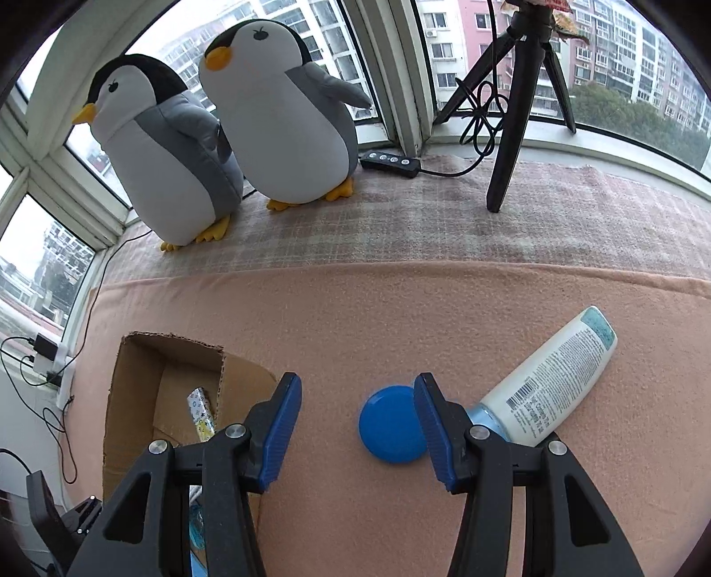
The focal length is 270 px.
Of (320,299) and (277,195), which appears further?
(277,195)

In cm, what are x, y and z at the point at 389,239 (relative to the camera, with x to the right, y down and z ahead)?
(2.8, -5.9, 23.0)

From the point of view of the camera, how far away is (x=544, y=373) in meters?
0.127

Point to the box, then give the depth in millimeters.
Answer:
(133, 400), 197 millimeters

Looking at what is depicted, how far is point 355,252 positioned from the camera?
0.235 metres

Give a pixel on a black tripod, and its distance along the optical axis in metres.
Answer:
(516, 102), 0.136 metres

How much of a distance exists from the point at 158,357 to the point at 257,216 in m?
0.198

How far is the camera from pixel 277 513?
15.6cm

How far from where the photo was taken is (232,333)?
9.26 inches

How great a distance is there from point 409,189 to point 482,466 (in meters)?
0.247

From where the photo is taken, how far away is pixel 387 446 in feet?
0.490

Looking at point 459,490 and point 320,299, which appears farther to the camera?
point 320,299

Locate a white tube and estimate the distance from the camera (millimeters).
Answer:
(556,382), 122 millimeters

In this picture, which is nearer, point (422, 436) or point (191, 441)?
point (422, 436)

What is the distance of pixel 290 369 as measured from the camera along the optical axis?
20.3 centimetres

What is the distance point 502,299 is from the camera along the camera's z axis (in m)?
0.178

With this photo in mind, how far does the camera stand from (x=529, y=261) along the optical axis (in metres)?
0.184

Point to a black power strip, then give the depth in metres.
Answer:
[391, 162], 0.261 metres

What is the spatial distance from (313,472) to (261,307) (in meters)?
0.146

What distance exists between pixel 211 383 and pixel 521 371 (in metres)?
0.238

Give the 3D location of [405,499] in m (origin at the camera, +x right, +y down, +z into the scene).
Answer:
(0.031, 0.121, 0.142)

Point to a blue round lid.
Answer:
(389,424)
